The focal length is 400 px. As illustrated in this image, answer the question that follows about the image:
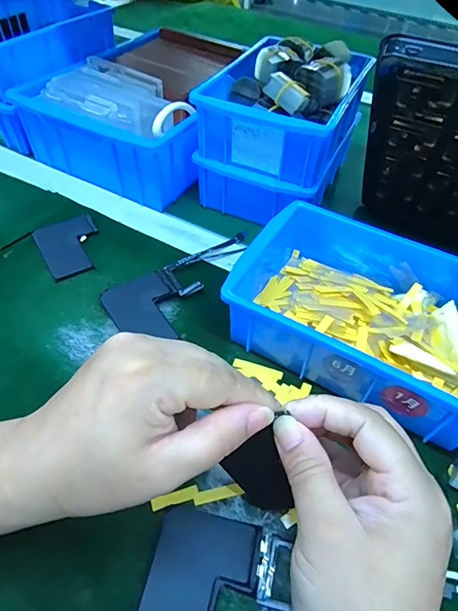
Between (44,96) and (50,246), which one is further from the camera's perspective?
(44,96)

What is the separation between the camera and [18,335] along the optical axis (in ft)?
1.08

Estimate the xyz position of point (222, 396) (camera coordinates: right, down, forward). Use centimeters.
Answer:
(-0.3, 4.0, 17.4)

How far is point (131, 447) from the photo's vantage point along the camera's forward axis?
0.504 feet

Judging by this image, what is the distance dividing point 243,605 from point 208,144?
1.200 feet

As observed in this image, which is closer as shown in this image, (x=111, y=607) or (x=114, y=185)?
(x=111, y=607)

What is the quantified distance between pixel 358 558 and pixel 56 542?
0.18m

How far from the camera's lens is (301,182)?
0.37 metres

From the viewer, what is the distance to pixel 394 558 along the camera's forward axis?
0.15 meters

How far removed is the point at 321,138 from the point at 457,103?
0.10 metres

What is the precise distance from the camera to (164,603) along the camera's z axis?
0.695 feet

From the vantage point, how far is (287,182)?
15.01 inches

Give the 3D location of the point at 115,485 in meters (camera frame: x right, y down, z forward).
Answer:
(-0.044, 0.070, 0.155)

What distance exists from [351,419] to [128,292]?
225mm

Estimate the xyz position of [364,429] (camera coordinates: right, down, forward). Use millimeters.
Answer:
(59, 54, 175)

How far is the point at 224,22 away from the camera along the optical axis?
0.94 m

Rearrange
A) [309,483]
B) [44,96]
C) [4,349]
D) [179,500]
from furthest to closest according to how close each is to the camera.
[44,96] → [4,349] → [179,500] → [309,483]

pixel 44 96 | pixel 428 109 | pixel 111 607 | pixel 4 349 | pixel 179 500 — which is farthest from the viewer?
pixel 44 96

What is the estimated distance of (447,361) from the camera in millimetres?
300

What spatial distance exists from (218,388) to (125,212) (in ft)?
1.04

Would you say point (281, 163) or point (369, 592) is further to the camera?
point (281, 163)

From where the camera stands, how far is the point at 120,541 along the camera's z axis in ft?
0.78

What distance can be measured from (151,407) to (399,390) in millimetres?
177
